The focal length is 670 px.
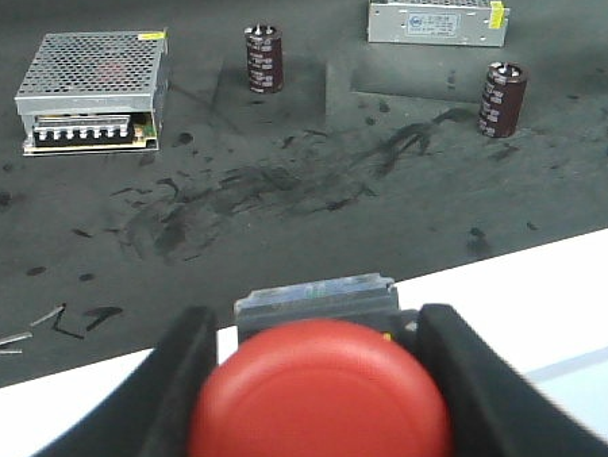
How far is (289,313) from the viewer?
11.7 cm

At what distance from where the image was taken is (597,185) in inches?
18.54

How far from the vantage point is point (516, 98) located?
0.494m

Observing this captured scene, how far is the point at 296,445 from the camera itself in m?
0.091

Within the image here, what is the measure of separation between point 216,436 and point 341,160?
16.25 inches

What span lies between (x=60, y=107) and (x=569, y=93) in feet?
1.353

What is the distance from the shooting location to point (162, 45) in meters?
0.549

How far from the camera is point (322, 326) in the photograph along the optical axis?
98mm

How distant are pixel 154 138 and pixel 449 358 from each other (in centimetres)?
43.2

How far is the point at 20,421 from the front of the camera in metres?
0.310

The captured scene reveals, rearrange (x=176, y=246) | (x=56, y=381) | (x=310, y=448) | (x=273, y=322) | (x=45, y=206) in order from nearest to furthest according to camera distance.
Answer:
(x=310, y=448)
(x=273, y=322)
(x=56, y=381)
(x=176, y=246)
(x=45, y=206)

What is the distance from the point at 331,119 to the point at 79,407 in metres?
0.305

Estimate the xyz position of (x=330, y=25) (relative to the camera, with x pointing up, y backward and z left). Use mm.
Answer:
(207, -669, -27)

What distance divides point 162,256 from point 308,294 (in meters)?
0.310

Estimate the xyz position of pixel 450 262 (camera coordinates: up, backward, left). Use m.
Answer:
(-0.021, -0.414, -0.091)

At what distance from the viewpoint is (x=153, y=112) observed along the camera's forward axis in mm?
489

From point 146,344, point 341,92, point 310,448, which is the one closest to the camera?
point 310,448

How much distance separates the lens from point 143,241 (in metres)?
0.429

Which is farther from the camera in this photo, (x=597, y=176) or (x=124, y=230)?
(x=597, y=176)

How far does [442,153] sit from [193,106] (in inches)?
8.17

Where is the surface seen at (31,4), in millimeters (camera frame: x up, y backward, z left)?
(237, -705, 287)

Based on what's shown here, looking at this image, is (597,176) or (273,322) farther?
(597,176)

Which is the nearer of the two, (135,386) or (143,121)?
(135,386)
